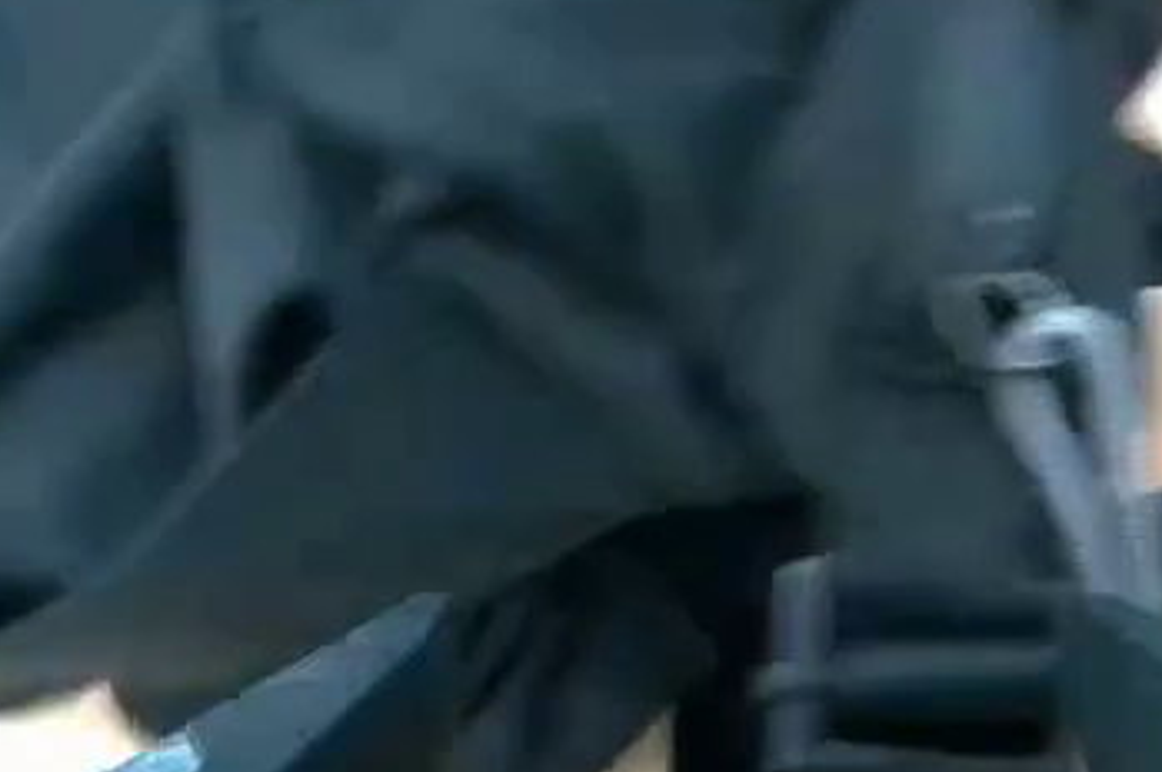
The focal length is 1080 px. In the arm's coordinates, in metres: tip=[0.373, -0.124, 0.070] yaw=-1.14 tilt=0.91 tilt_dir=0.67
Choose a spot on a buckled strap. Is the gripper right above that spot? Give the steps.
Buckled strap: at (910, 693)
Spot straight below the gripper: (812, 700)
Offset right in the picture ≈ 0.011 m
Offset up in the picture ≈ 0.000 m
Picture right, in the arm's axes = (cos(yaw), sin(yaw)) = (cos(-1.14), sin(-1.14)) = (0.418, -0.909)
Picture up, in the arm's axes = (-sin(yaw), cos(yaw)) = (0.909, 0.418)
Move = offset right × picture right + offset up × picture up = 0.011 × (0.418, -0.909) + 0.000 × (0.909, 0.418) = (0.005, -0.010) m
New position = tip + move = (0.373, -0.124) + (0.005, -0.010) = (0.378, -0.134) m
Distance to move = √(0.005² + (-0.010)²) = 0.011 m
Lined up (within 0.02 m)? 0.011 < 0.02, so yes
